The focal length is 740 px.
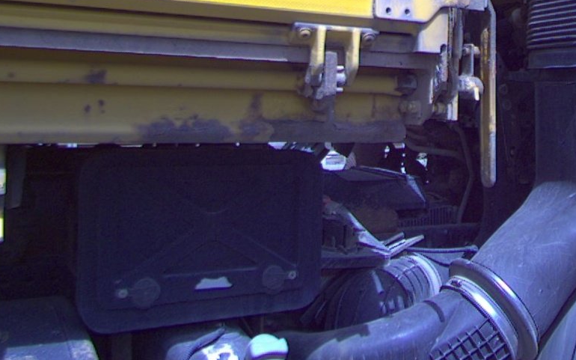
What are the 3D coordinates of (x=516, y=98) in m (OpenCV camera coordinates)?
(0.58, -0.20, 1.81)

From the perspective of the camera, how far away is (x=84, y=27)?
3.52 feet

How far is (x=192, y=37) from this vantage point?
1.16 metres

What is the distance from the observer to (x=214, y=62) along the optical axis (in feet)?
4.15

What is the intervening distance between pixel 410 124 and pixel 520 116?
971mm

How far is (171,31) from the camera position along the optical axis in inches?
41.9

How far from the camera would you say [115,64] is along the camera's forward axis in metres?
1.07

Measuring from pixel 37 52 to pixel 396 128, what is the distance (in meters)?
1.80

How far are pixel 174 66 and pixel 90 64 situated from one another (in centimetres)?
25

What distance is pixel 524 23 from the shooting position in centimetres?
162

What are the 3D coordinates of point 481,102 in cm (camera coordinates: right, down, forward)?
(58, -22, 213)

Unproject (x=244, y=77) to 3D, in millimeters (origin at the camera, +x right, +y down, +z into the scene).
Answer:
(-78, -190, 1422)

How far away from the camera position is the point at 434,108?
8.64ft

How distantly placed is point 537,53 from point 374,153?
1727 millimetres

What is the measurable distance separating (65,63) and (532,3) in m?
0.99

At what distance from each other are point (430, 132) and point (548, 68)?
40.9 inches

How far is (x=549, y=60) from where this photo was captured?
1.55 metres

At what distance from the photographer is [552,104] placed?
1598 mm

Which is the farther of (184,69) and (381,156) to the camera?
(381,156)
